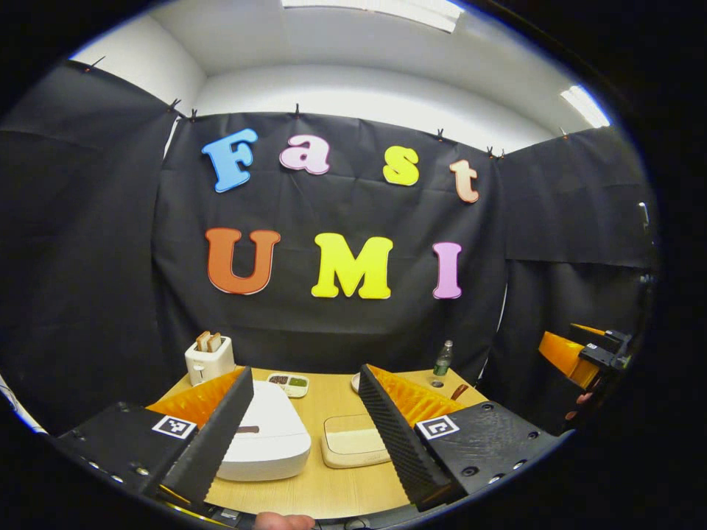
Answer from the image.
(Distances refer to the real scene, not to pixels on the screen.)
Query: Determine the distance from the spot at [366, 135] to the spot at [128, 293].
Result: Roughly 130 centimeters
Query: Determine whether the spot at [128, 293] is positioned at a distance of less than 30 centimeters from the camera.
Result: No
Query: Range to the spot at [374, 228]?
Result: Roughly 99 centimeters
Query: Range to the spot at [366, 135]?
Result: Roughly 96 centimeters
